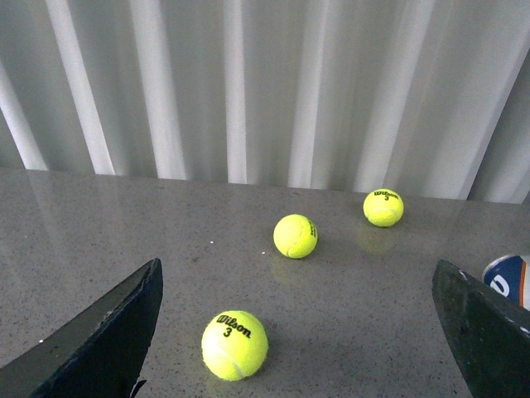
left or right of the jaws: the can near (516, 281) Right.
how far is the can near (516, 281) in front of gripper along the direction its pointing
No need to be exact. 169 millimetres.
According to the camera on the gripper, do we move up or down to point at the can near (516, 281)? Down.
